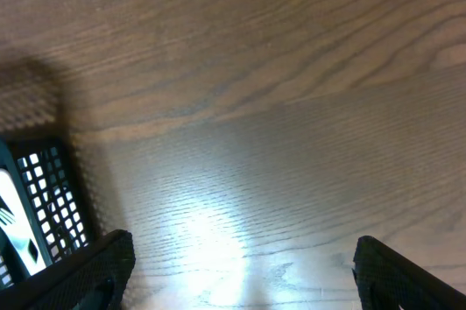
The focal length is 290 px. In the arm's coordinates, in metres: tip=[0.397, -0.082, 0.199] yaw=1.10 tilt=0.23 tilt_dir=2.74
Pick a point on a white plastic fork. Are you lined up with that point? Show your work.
White plastic fork: at (15, 232)
Going straight down, the gripper lands at: (246, 145)
Error right in the picture ≈ -0.264 m
Error up in the picture ≈ -0.102 m
Picture right, in the arm's axes = (cos(yaw), sin(yaw)) = (cos(1.10), sin(1.10)) = (0.454, 0.891)
Picture up, in the arm's axes = (-sin(yaw), cos(yaw)) = (-0.891, 0.454)
Move = error right · picture right + error up · picture up = -0.264 · (0.454, 0.891) + (-0.102) · (-0.891, 0.454) = (-0.029, -0.282) m
Goal = tip + move = (0.397, -0.082) + (-0.029, -0.282) = (0.368, -0.364) m
Distance to move = √((-0.029)² + (-0.282)²) = 0.283 m
Lined up (within 0.02 m)? 0.283 ≥ 0.02, so no
